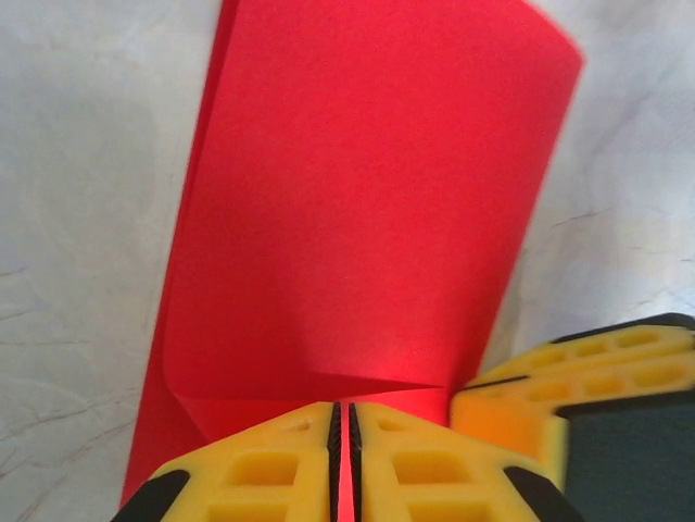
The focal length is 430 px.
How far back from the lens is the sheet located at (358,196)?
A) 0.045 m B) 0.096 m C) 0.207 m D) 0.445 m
B

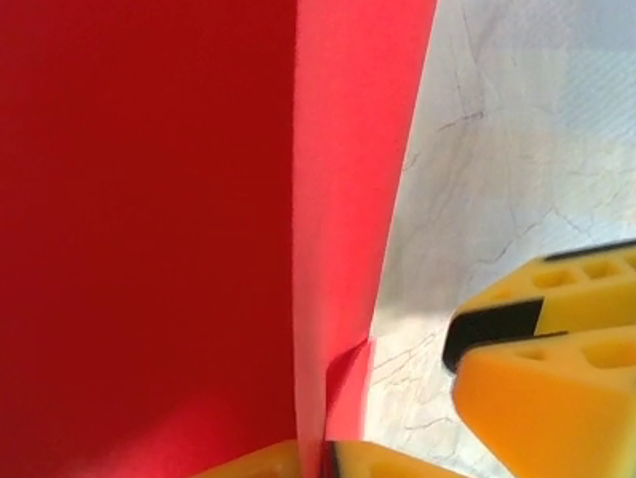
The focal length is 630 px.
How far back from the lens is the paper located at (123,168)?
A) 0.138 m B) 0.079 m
B

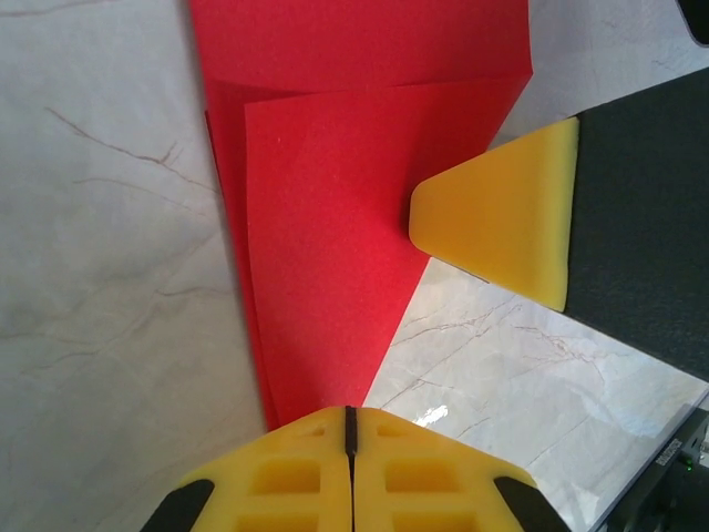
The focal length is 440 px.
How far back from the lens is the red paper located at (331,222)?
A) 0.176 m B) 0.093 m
B

